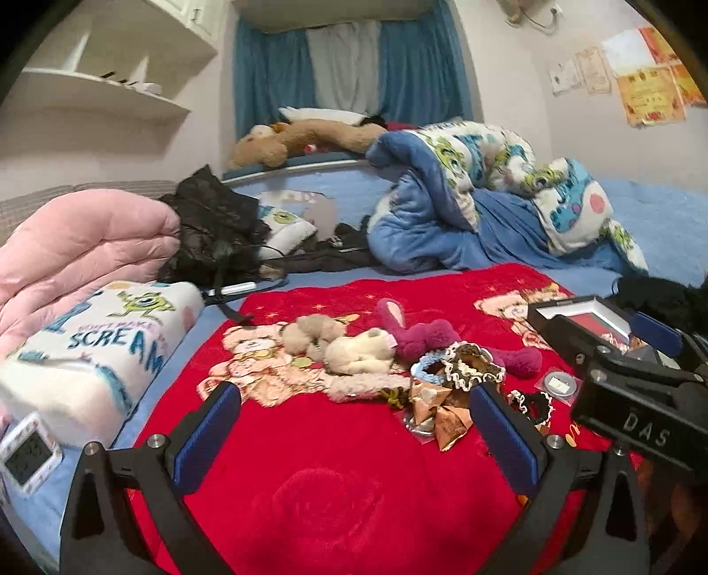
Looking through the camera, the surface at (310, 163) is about 122.3 centimetres away.
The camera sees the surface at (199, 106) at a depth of 109.0 centimetres.
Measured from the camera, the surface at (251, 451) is 25.5 centimetres away.
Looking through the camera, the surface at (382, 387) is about 31.8 centimetres away.
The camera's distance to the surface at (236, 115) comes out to 130.0 centimetres.
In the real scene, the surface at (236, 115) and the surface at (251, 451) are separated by 183.3 centimetres, point to point.
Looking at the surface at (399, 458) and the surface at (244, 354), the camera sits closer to the surface at (399, 458).
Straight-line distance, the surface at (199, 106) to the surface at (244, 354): 158.4 centimetres.
